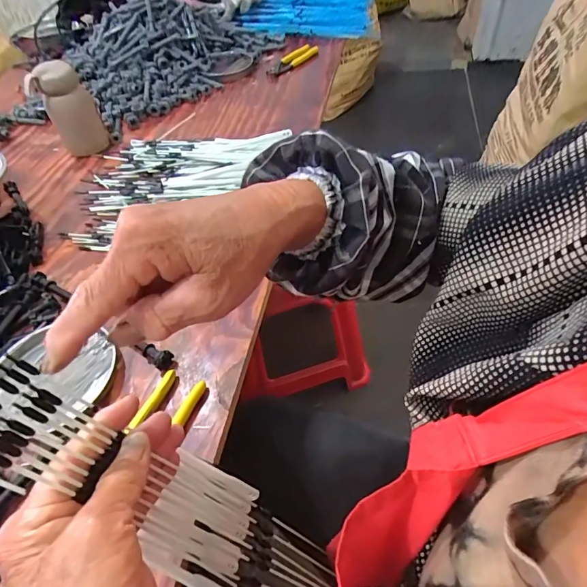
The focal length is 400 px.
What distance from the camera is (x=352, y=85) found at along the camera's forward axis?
205.2 centimetres

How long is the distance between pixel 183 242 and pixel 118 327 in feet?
0.212

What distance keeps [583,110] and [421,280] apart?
3.244 ft

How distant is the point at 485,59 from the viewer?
6.792ft

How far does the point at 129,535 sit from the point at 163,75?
90.8 cm

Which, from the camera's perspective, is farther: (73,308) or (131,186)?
(131,186)

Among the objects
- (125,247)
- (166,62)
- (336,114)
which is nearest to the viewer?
(125,247)

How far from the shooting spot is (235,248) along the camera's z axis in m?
0.206

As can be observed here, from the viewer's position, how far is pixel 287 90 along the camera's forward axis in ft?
2.754

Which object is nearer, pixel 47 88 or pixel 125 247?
pixel 125 247

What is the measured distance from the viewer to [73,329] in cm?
19.6

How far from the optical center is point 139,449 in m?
0.238

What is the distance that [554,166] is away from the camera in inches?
8.74

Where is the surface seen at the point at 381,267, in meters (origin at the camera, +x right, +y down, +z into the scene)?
(0.069, -0.020, 0.315)

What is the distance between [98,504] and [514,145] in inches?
58.16

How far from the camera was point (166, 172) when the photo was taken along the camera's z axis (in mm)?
601

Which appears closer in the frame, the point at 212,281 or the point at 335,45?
the point at 212,281

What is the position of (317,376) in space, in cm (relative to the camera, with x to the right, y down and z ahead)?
(6.5, 22.3, 107.8)

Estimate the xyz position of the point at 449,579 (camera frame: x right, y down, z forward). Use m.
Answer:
(0.076, 0.140, 0.195)

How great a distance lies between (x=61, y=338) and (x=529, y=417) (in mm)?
229

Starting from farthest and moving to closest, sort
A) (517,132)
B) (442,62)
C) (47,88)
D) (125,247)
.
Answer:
(442,62) → (517,132) → (47,88) → (125,247)

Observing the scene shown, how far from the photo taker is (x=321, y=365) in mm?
1069
